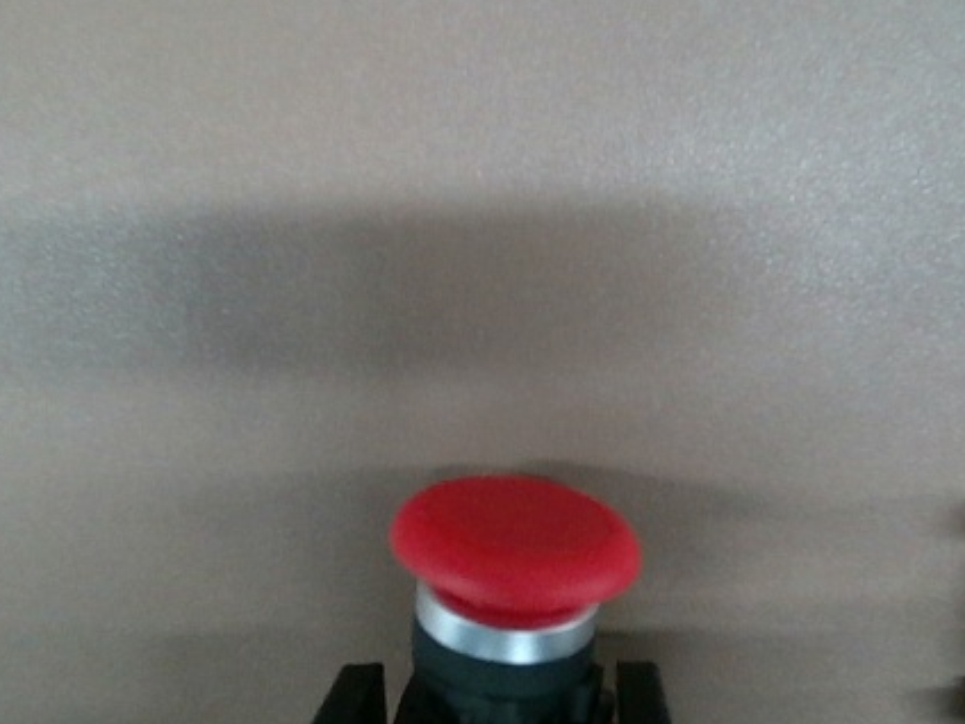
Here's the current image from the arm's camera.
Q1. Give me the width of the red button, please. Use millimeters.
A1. 36

